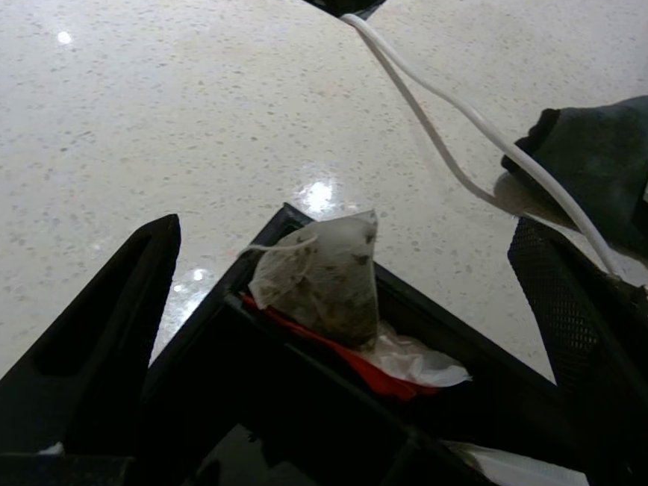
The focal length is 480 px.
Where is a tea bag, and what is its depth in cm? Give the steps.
Position in the image: (312, 280)
Edge pixels: (251, 281), (374, 279)
Apparent size = √((374 - 251)² + (281 - 279)²) = 123 px
Actual size ≈ 3.9 cm
Depth = focal length · actual size / apparent size = 480 · 3.9 / 123 = 15.2 cm
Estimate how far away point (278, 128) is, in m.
0.316
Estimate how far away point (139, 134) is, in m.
0.299
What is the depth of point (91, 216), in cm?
26.7
